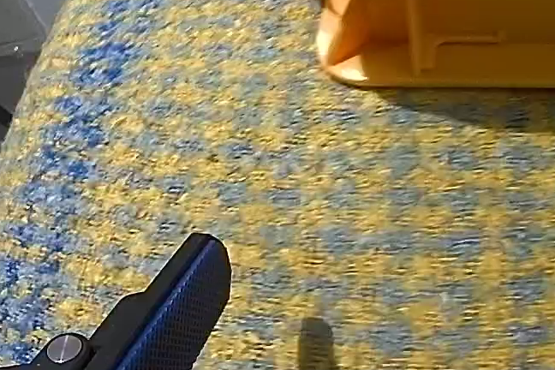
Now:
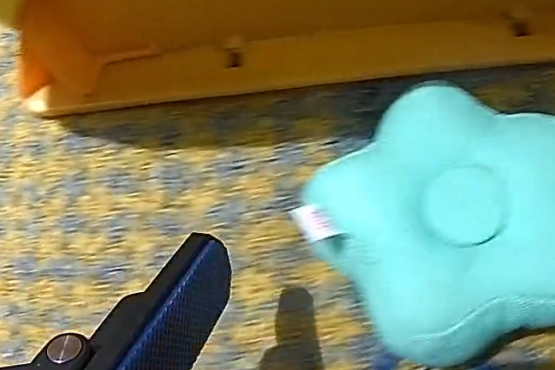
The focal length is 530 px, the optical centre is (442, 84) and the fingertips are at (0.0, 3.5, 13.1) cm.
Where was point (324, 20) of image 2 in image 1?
out of view
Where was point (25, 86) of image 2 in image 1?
[334, 52]
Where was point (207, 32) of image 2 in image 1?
out of view
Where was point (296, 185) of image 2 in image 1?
out of view
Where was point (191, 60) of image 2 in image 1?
[540, 53]
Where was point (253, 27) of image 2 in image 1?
out of view
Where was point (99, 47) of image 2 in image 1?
[442, 27]
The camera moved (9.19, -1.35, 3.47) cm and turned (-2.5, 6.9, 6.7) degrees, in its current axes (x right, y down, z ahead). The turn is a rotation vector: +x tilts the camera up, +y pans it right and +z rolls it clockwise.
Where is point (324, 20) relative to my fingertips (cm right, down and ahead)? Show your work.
Same point in image 1: out of view, so can't triangulate
Depth by eye ≈ 16.2 cm
Right of the camera = (x - centre x) * depth / focal length = (324 - 442) * 16.2 / 530 = -3.6 cm
Down from the camera = (y - centre y) * depth / focal length = (20 - 84) * 16.2 / 530 = -2.0 cm
Offset = (right, down, depth) - fingertips = (-3.6, -2.0, 16.2) - (0.0, 3.5, 13.1) = (-3.6, -5.5, 3.1) cm
Between the fingers? no
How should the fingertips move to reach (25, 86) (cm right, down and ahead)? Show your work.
Same point in image 1: (334, 52)
Lens distortion: too large to triangulate
Depth by eye ≈ 14.8 cm
Right of the camera ≈ -15.2 cm
Down from the camera ≈ 0.1 cm
Offset = (right, down, depth) - fingertips = (-15.2, 0.1, 14.8) - (0.0, 3.5, 13.1) = (-15.2, -3.4, 1.7) cm
Between the fingers? no
